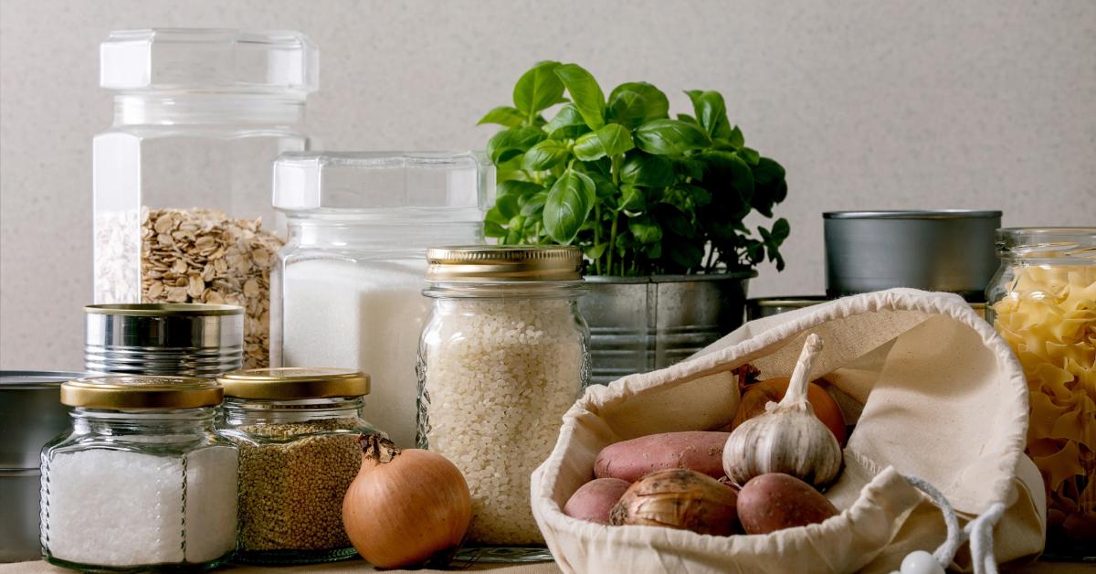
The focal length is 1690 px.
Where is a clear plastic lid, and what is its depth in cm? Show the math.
Pixel: (384, 182)
Edges: (274, 182), (493, 185)
Size in the image = sqrt((493 - 274)**2 + (185 - 182)**2) = 219 px
Physical size ~ 13.2 cm
Distance = focal length * physical size / size in the image = 1690 * 13.2 / 219 = 101.9 cm
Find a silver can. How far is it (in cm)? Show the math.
Pixel: (910, 251)
Edges: (827, 251), (993, 249)
Size in the image = sqrt((993 - 827)**2 + (251 - 249)**2) = 166 px
Physical size ~ 9.7 cm
Distance = focal length * physical size / size in the image = 1690 * 9.7 / 166 = 98.8 cm
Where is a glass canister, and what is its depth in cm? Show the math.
Pixel: (197, 167)
Edges: (177, 302), (214, 32)
Size in the image = sqrt((214 - 177)**2 + (302 - 32)**2) = 273 px
Physical size ~ 17.6 cm
Distance = focal length * physical size / size in the image = 1690 * 17.6 / 273 = 109.0 cm
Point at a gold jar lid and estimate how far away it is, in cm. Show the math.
Pixel: (141, 392)
Edges: (61, 392), (224, 392)
Size in the image = 224 - 61 = 163 px
Physical size ~ 8.2 cm
Distance = focal length * physical size / size in the image = 1690 * 8.2 / 163 = 85.0 cm
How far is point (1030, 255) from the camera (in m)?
0.903
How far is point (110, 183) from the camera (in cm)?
109.7
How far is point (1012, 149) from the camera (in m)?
1.285
